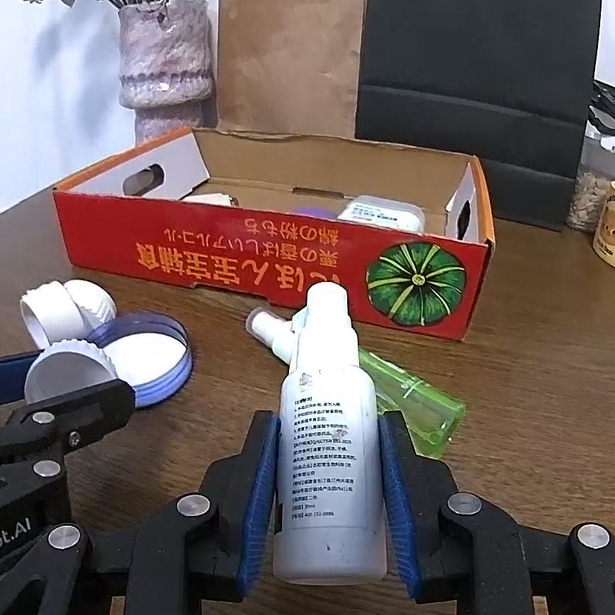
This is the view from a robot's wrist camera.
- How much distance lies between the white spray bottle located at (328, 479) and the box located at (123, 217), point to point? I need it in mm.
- 255 mm
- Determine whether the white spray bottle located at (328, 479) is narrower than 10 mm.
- No
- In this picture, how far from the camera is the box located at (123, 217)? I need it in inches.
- 11.0 in
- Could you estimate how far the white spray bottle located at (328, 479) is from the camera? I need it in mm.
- 99 mm
